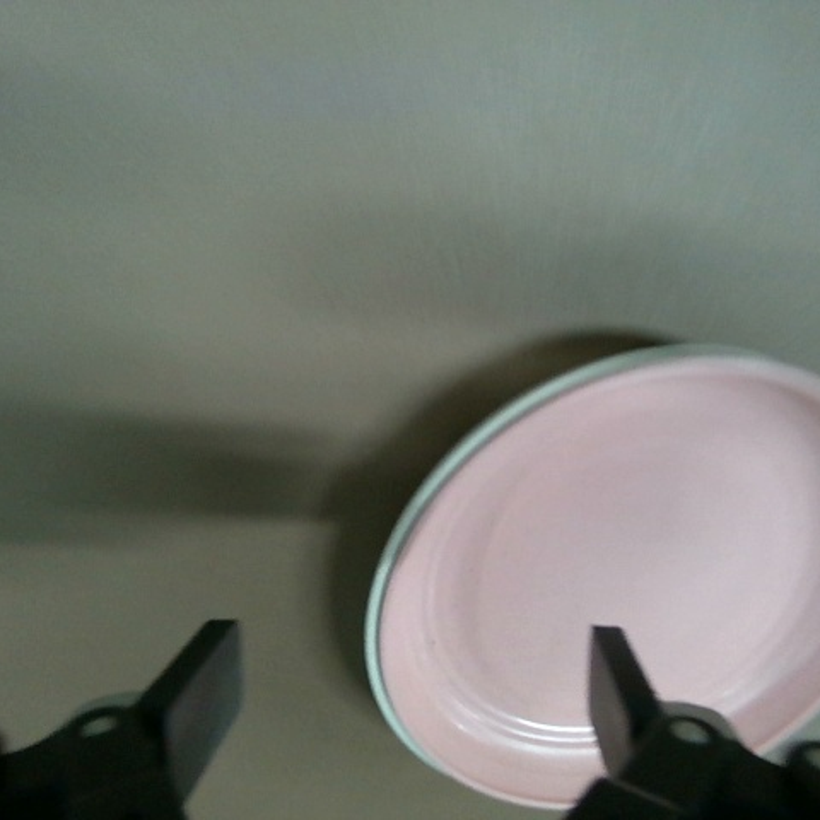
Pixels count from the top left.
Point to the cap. I don't see the cap anywhere in the frame.
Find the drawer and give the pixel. I'd need a view that shows the drawer, and this one doesn't.
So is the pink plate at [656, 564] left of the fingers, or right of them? right
